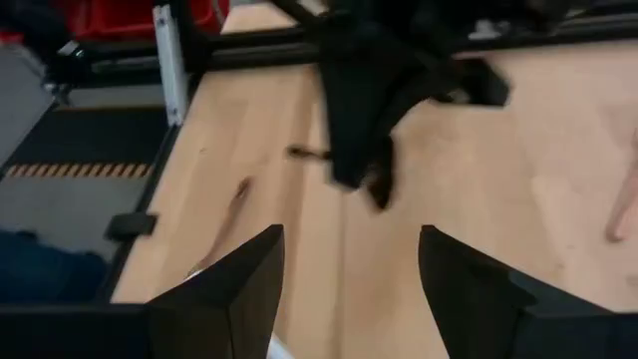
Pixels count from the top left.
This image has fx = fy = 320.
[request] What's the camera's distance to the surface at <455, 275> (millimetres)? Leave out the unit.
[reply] 80
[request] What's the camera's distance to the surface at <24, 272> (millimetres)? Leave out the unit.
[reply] 654
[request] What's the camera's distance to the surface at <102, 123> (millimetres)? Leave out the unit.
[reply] 1709
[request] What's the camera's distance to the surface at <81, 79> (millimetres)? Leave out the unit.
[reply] 537
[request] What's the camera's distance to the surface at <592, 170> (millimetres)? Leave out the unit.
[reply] 321
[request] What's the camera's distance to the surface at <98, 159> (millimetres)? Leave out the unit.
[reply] 1558
